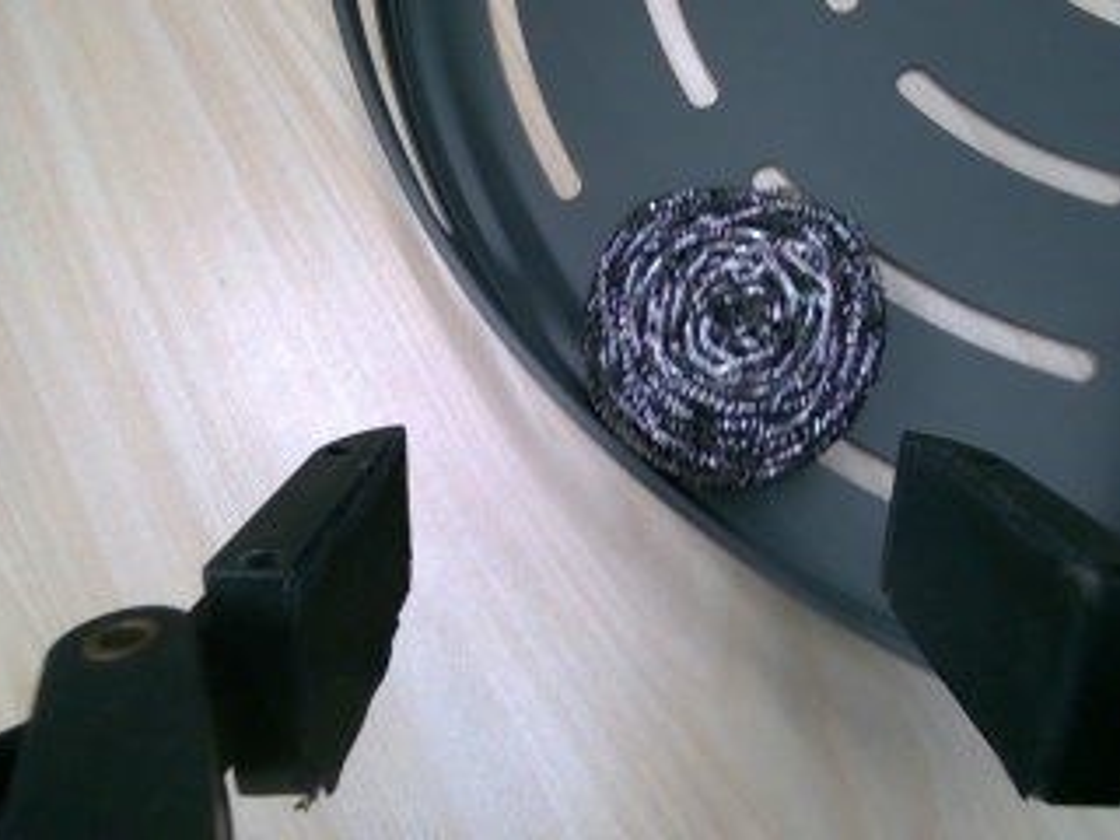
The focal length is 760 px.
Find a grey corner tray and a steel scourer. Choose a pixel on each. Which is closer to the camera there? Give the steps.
Grey corner tray: pixel (1055, 246), depth ~ 16.9 cm
Steel scourer: pixel (736, 334), depth ~ 14.0 cm
Comparison: 14.0 < 16.9
Closer: steel scourer
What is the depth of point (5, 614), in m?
0.209
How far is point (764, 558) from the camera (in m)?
0.167
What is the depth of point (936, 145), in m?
0.176
